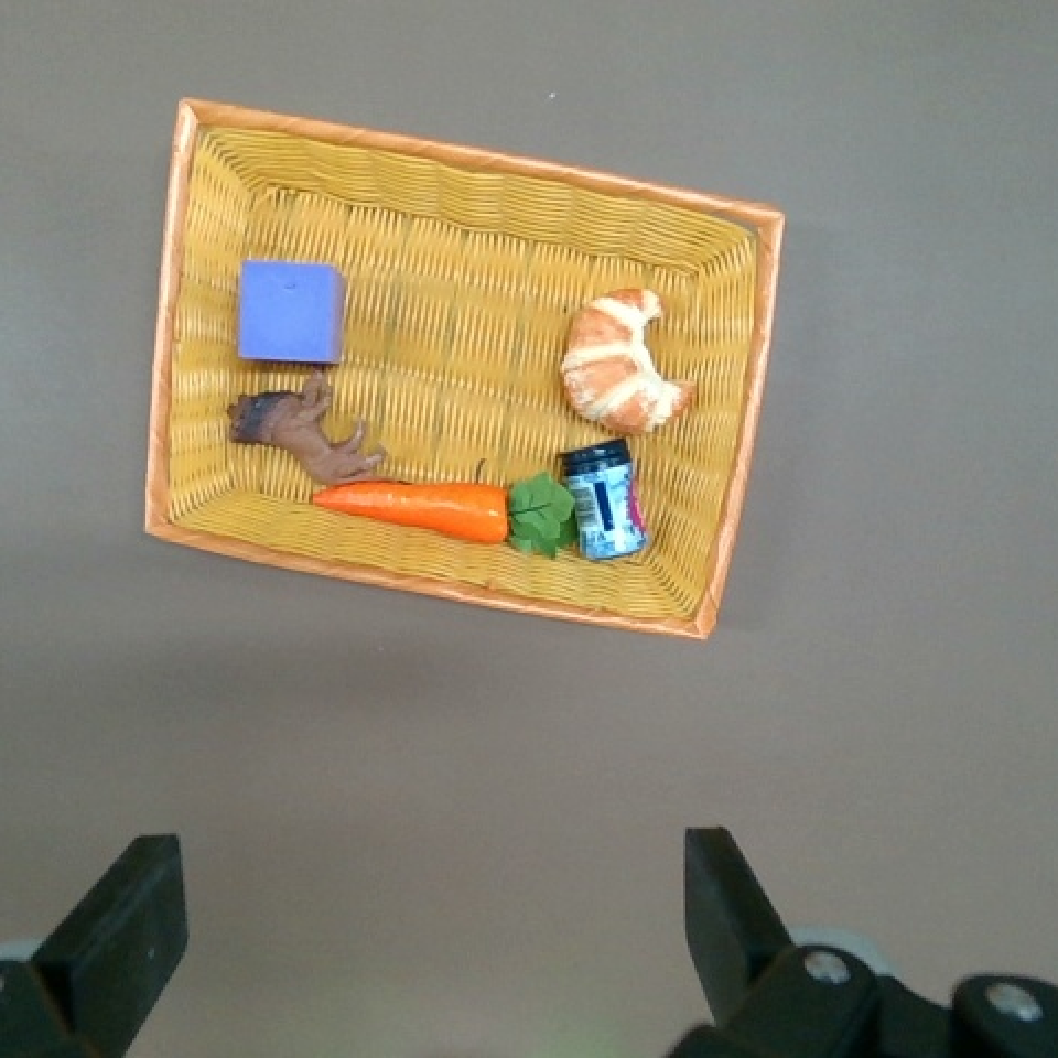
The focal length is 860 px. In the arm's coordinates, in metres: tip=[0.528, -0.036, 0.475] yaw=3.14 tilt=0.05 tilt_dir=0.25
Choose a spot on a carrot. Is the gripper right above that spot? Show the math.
Carrot: at (468, 512)
Where the gripper would land: (500, 538)
Error right in the image ≈ -0.022 m
Error up in the image ≈ 0.018 m
Image right, in the arm's axes = (cos(yaw), sin(yaw)) = (cos(3.14), sin(3.14)) = (-1.000, 0.002)
Image up, in the arm's axes = (-sin(yaw), cos(yaw)) = (-0.002, -1.000)
Move = error right × image right + error up × image up = -0.022 × (-1.000, 0.002) + 0.018 × (-0.002, -1.000) = (0.022, -0.018) m
Goal = tip + move = (0.528, -0.036) + (0.022, -0.018) = (0.550, -0.054) m
Length of the move = √(0.022² + (-0.018)²) = 0.028 m
Lined up (within 0.02 m)? 0.028 ≥ 0.02, so no
